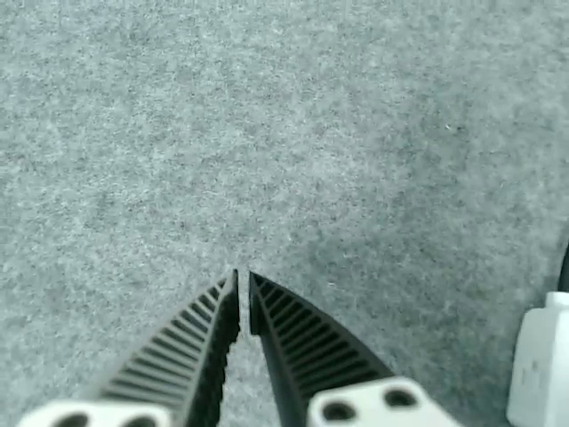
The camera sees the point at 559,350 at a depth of 15 centimeters.
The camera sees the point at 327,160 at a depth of 20 centimeters.
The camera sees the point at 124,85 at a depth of 21 centimeters.
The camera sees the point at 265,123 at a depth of 21 centimeters.
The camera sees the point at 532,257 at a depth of 18 centimeters.
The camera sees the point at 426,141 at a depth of 20 centimeters.
